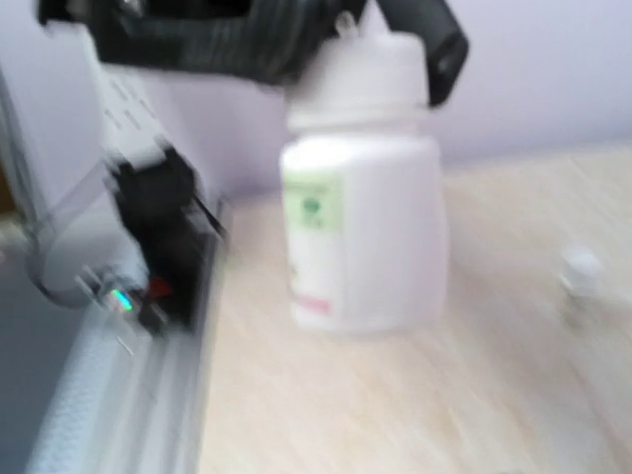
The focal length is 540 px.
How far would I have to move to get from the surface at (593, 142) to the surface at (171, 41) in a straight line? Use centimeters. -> 85.8
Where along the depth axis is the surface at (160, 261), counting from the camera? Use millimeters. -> 564
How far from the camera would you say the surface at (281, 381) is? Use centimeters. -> 43.1
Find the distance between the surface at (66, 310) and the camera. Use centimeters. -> 56.7
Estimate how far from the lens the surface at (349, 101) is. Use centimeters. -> 8.5
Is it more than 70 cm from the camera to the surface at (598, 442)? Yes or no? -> No.
